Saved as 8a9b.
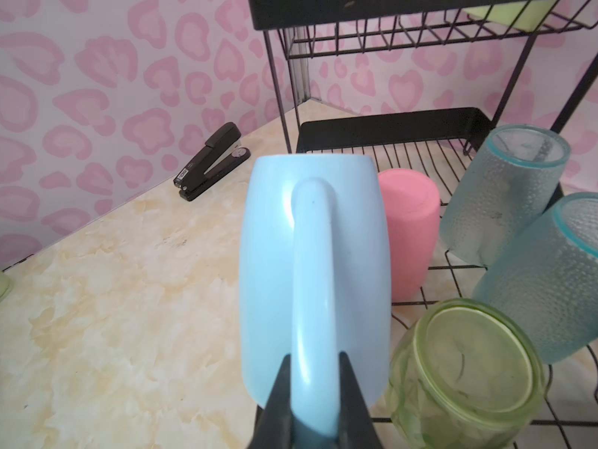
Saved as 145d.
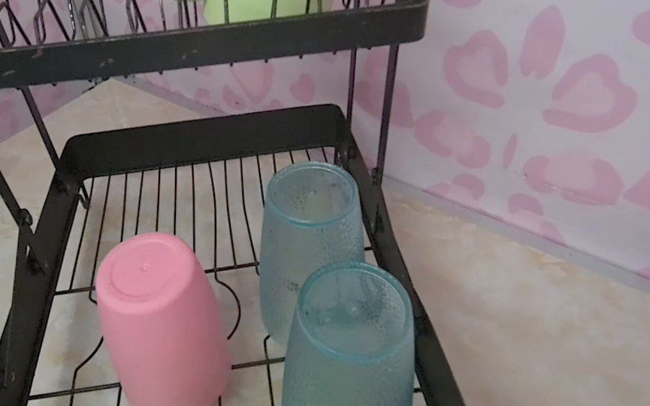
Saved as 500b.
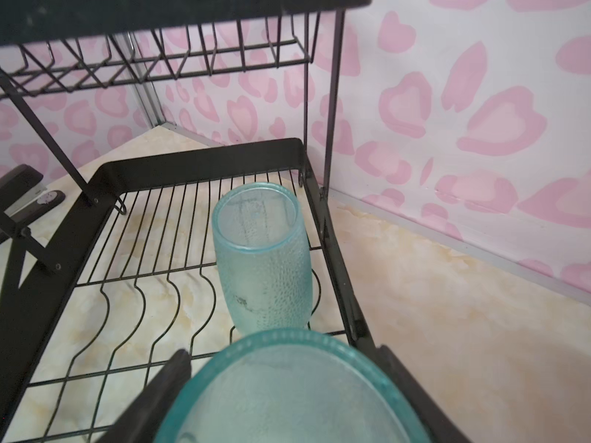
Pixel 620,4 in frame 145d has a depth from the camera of 39.0 centimeters.
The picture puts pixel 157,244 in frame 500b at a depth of 29.6 centimeters.
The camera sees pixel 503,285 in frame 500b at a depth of 27.7 centimeters.
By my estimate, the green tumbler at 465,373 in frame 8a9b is 12.7 centimeters from the camera.
